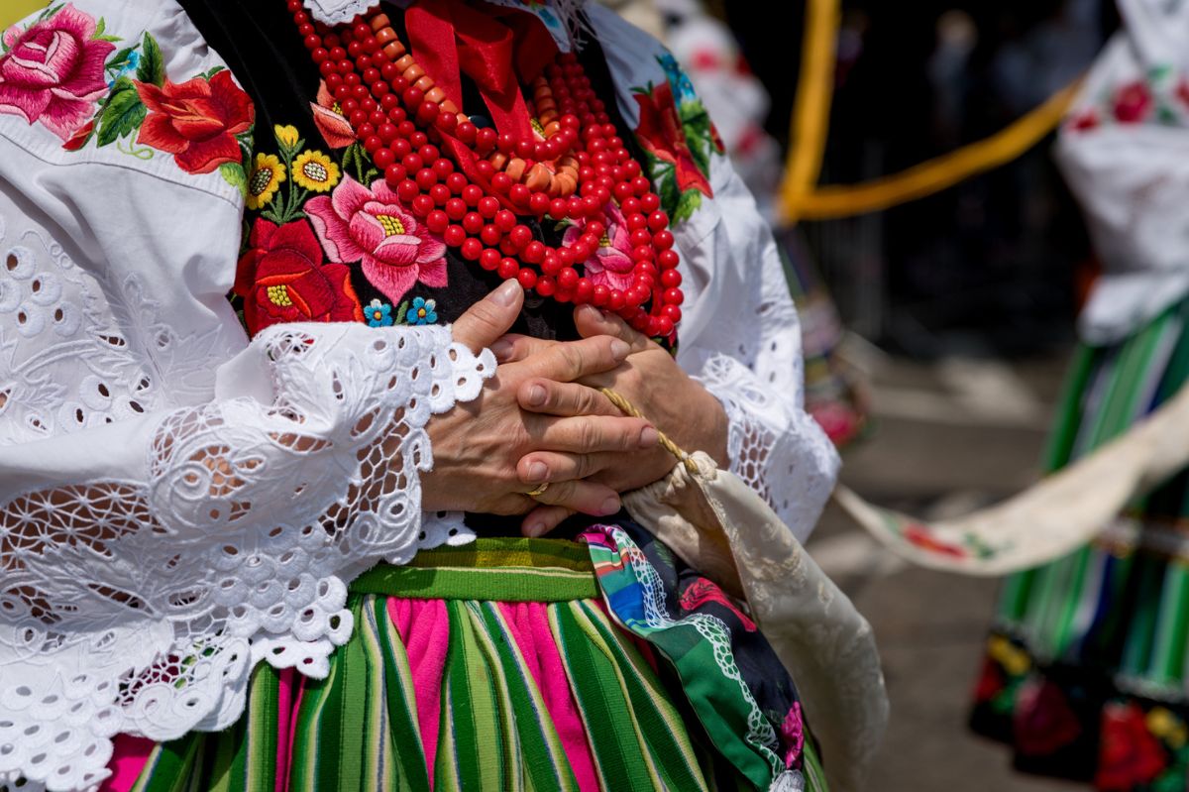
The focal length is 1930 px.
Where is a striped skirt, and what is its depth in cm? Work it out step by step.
Location: (507, 686)
Edges: (121, 739), (793, 698)
Apparent span = √((793 - 121)² + (739 - 698)²) = 673 px
Actual span ≈ 32.8 cm
Depth = focal length · actual span / apparent span = 1930 · 32.8 / 673 = 94.1 cm
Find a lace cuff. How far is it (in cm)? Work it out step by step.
Location: (773, 445)
Edges: (715, 355), (818, 513)
Apparent span = √((818 - 715)² + (513 - 355)²) = 189 px
Actual span ≈ 10.7 cm
Depth = focal length · actual span / apparent span = 1930 · 10.7 / 189 = 109.3 cm
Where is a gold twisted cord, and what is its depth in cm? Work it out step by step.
Location: (660, 434)
Edges: (599, 388), (697, 470)
Apparent span = √((697 - 599)² + (470 - 388)²) = 128 px
Actual span ≈ 6.5 cm
Depth = focal length · actual span / apparent span = 1930 · 6.5 / 128 = 98.0 cm
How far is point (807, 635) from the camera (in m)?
1.064
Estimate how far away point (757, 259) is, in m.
1.125
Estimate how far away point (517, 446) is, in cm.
94.8
